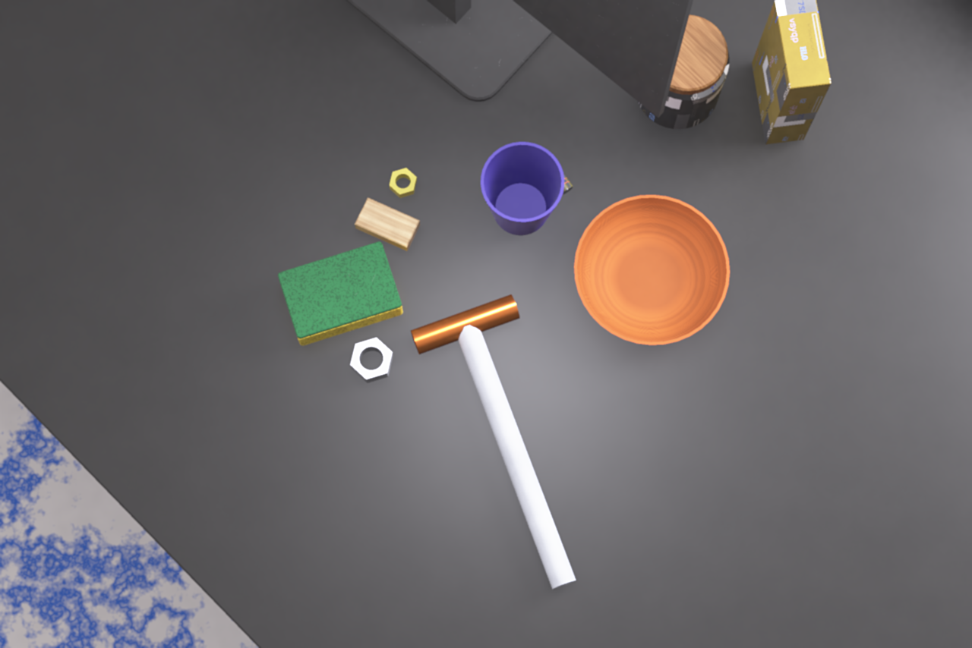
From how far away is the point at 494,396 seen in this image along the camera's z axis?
206.5cm

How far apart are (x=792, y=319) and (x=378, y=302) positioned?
42.8cm

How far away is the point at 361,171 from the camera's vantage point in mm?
2147

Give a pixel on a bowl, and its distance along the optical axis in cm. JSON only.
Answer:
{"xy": [651, 269], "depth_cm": 211.9}

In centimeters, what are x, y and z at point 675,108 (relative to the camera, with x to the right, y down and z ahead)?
(19.4, -22.1, 209.3)

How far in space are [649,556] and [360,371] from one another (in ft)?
1.140

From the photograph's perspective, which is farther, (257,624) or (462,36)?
(462,36)

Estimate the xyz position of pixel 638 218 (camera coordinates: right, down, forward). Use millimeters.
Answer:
(158, -110, 2120)

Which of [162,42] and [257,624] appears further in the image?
[162,42]

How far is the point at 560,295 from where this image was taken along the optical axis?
211.6 centimetres

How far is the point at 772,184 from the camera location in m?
2.145

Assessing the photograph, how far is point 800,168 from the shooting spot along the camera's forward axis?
84.63 inches

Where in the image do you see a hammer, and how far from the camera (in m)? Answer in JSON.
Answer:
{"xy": [501, 420], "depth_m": 2.060}

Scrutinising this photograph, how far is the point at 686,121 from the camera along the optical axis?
2129 mm

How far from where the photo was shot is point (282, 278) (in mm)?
2079

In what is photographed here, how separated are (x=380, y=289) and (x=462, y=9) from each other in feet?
1.048

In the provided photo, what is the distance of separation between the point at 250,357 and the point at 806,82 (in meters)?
0.627

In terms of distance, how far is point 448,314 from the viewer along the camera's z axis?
6.927 ft
